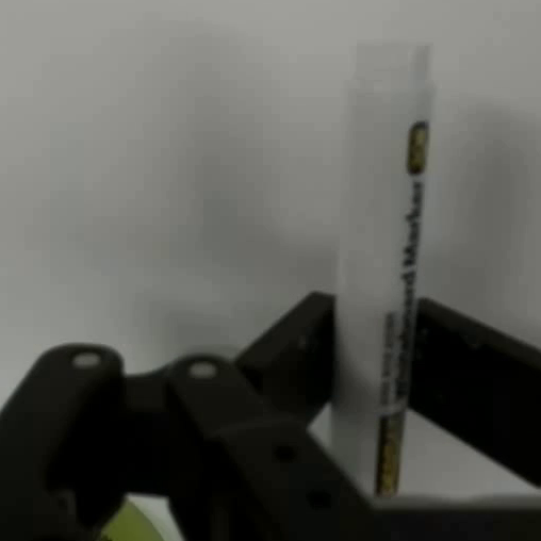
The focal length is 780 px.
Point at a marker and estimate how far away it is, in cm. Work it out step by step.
Location: (389, 223)
Edges: (336, 265), (415, 271)
Apparent size = sqrt((415 - 336)^2 + (271 - 265)^2) = 79 px
Real size ≈ 1.4 cm
Depth = focal length * real size / apparent size = 780 * 1.4 / 79 = 13.8 cm
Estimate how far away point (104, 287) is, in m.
0.198
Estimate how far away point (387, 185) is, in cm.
13.4
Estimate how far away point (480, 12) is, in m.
0.168
